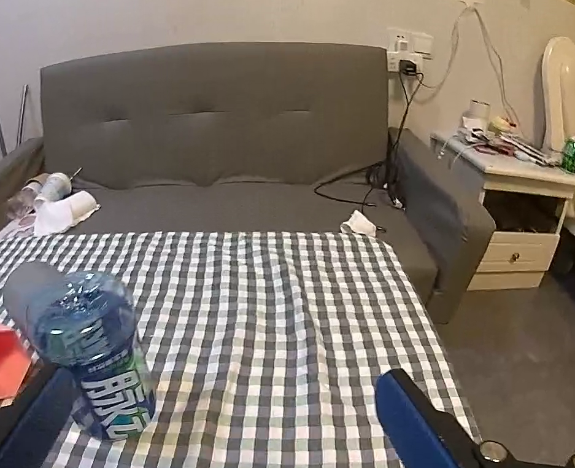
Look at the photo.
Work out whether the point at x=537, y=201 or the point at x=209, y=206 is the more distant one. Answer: The point at x=537, y=201.
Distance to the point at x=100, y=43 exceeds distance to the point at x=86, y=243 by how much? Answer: Approx. 621 mm.
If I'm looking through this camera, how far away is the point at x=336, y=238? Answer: Approx. 490 mm.
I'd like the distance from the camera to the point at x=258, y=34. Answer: Approx. 1133 mm.
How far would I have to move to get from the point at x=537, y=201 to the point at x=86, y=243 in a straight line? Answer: Approx. 1524 mm.
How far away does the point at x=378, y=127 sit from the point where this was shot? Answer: Approx. 1168 mm.
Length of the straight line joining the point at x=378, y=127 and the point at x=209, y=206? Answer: Approx. 592 mm.
